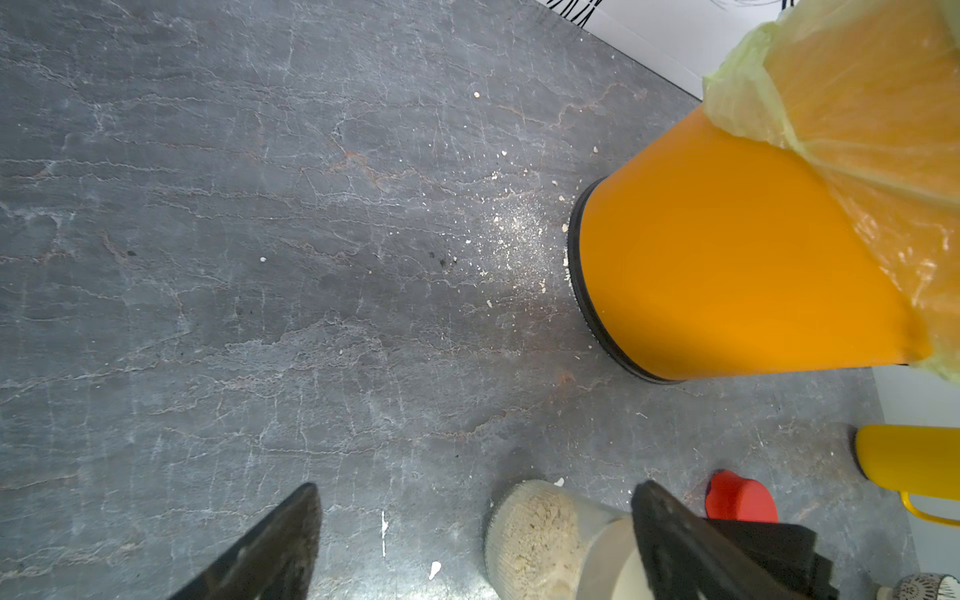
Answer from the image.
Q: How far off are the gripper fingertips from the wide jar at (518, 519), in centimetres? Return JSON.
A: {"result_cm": 16.3}
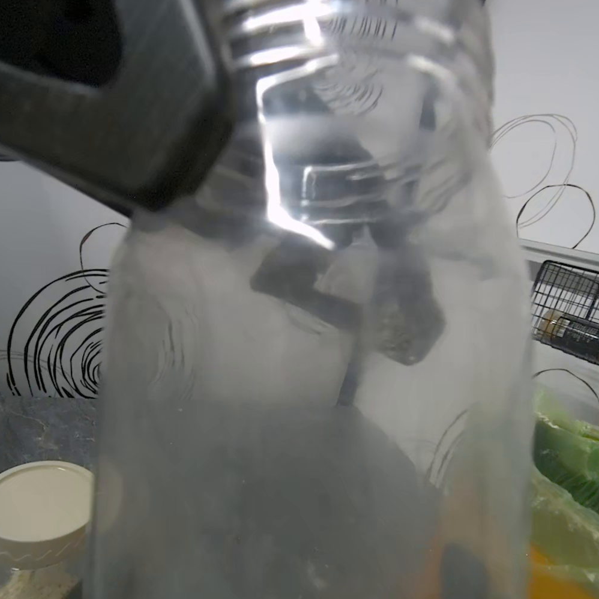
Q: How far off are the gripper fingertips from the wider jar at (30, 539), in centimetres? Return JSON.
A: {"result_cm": 24.2}
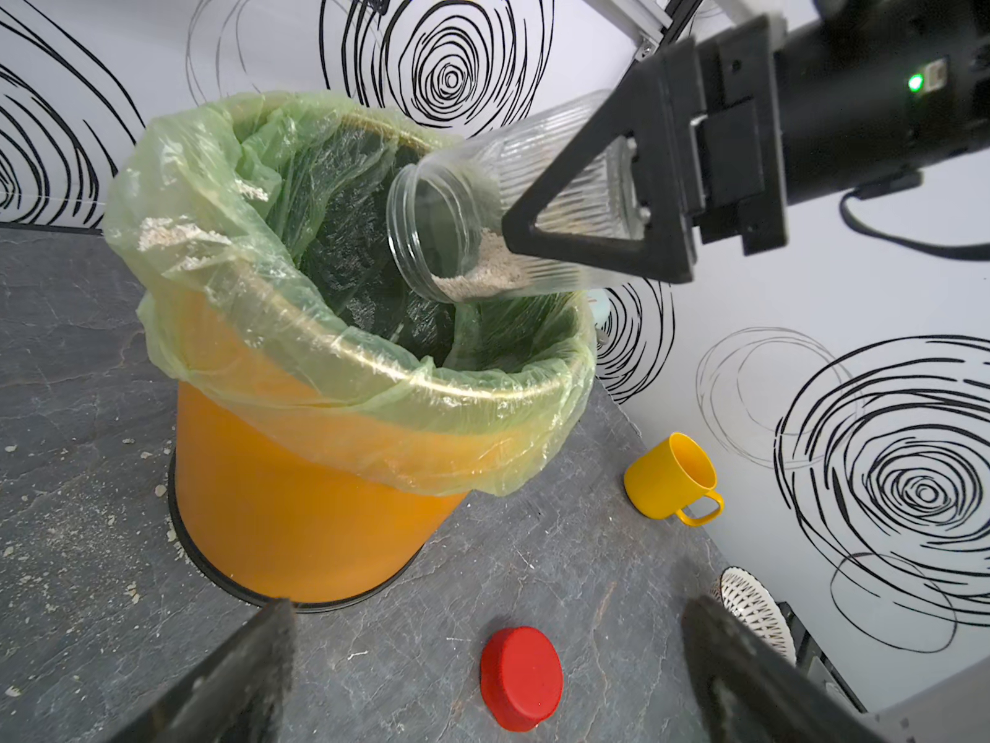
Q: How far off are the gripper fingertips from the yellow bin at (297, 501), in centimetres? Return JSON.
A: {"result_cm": 16.5}
